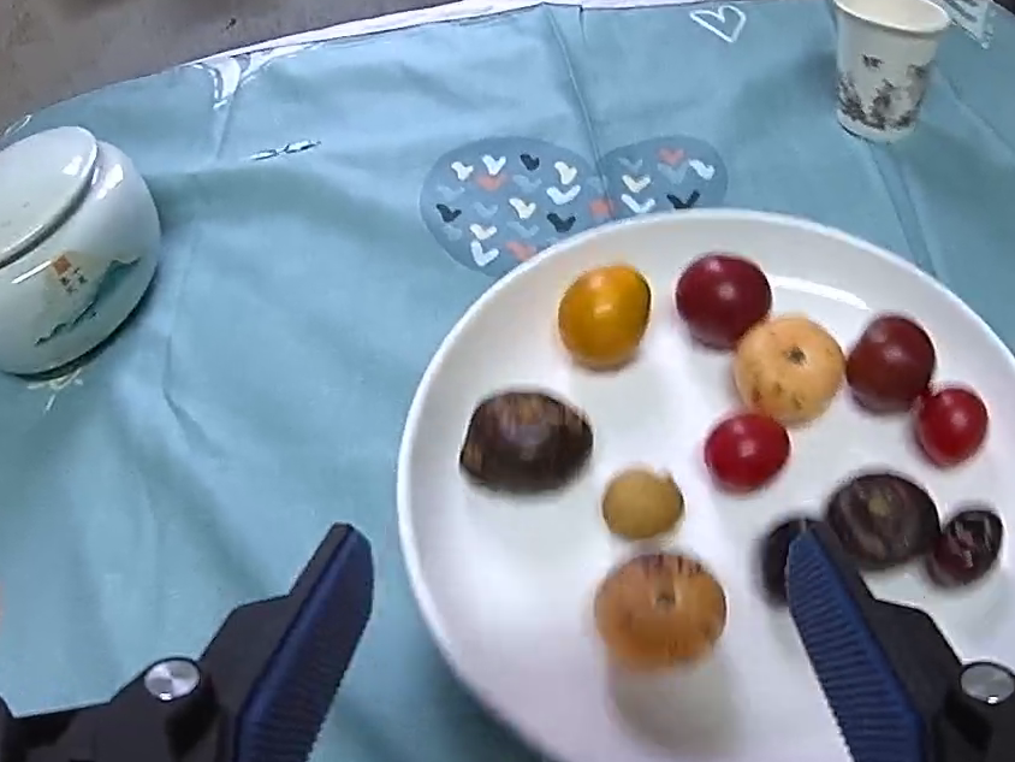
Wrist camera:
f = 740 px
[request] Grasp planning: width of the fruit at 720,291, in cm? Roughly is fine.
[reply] 4 centimeters
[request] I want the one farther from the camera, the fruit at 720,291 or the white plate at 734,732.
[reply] The fruit
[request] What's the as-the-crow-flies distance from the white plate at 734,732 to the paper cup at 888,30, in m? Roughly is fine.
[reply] 0.36 meters
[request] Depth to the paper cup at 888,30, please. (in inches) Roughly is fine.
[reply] 14 inches
